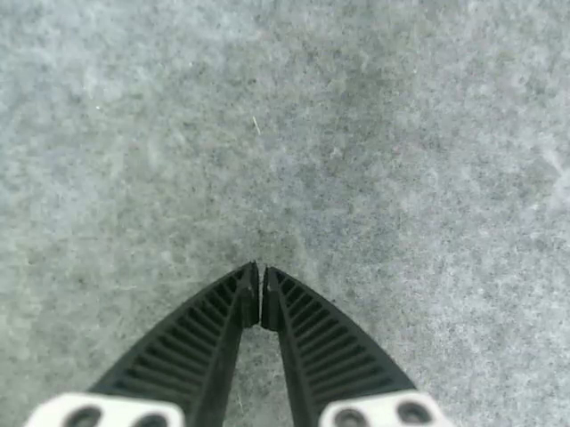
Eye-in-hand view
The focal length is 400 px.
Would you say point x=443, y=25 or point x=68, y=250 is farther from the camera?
point x=443, y=25
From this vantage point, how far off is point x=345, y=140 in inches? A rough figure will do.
5 in
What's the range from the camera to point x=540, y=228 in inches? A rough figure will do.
6 in
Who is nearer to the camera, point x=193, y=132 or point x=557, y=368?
point x=193, y=132
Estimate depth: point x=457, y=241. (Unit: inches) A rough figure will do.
6 in
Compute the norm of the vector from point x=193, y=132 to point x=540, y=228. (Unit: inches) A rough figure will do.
5 in
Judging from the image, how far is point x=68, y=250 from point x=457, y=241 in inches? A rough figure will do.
5 in
